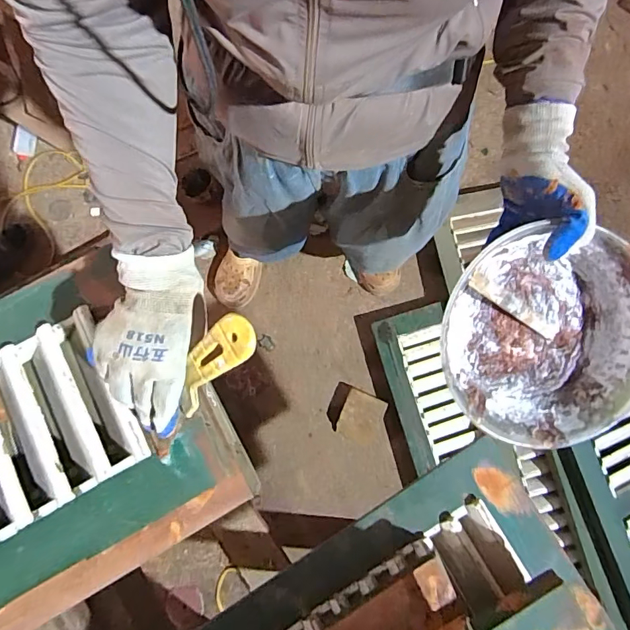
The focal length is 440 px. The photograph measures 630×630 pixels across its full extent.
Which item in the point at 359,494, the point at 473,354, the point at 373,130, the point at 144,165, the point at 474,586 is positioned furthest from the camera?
the point at 359,494

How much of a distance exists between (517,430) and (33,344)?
0.508 meters

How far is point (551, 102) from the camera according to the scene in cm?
34.1

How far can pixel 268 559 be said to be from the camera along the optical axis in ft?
3.774

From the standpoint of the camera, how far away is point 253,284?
130.5cm

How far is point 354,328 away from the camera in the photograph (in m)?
1.288

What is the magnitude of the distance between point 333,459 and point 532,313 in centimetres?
94.2

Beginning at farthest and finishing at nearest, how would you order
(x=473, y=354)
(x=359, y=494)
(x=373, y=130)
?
(x=359, y=494), (x=473, y=354), (x=373, y=130)

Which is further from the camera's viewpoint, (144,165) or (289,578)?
(289,578)

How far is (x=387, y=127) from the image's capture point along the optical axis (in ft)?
1.339

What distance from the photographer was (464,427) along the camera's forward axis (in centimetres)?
114.6

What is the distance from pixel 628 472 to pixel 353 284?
2.716 feet

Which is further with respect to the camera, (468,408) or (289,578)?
(289,578)

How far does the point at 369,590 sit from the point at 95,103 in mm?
585

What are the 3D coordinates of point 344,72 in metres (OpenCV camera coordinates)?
(0.021, -0.165, 0.286)

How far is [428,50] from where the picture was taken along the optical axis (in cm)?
32.7

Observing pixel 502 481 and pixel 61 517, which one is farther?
pixel 502 481

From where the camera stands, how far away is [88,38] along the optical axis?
1.049 feet

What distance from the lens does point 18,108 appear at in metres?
1.242

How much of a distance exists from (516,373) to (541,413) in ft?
0.149

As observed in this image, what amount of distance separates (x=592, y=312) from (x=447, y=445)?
0.795 metres

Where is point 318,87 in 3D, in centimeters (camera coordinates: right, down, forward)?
(0.4, -15.9, 29.6)

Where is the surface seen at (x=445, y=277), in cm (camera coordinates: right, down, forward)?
(35.8, -10.6, 116.3)
